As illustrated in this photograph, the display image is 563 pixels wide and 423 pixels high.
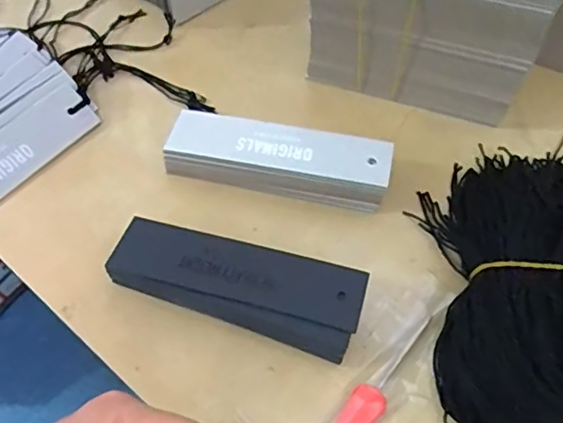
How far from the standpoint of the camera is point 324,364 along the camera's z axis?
0.878 feet

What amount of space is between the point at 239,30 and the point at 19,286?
88.2 centimetres

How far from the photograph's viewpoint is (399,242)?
1.003 ft

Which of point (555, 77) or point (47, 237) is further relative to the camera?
point (555, 77)

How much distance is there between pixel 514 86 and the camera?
312mm

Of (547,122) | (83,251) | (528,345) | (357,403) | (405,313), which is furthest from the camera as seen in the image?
(547,122)

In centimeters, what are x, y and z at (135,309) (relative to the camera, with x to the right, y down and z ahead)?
(-7.7, 5.2, 29.0)

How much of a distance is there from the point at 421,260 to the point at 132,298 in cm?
15.7

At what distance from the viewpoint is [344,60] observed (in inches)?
13.52

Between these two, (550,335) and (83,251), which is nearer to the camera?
(550,335)

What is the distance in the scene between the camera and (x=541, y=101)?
14.03 inches

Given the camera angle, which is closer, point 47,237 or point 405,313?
point 405,313

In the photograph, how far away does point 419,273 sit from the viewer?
0.965 ft

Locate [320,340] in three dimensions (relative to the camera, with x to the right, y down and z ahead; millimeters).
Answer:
(18, 61, 258)

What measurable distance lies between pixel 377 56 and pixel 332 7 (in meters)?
0.044

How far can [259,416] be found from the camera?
25.6cm

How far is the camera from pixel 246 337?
27.8 centimetres

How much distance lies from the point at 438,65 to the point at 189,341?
20.9cm

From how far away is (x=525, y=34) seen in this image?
0.282m

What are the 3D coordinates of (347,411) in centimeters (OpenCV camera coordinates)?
(3.1, 9.2, 25.2)

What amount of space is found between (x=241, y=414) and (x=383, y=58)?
0.218 meters

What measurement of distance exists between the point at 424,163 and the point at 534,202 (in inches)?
2.96

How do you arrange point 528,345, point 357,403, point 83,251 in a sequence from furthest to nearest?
1. point 83,251
2. point 357,403
3. point 528,345
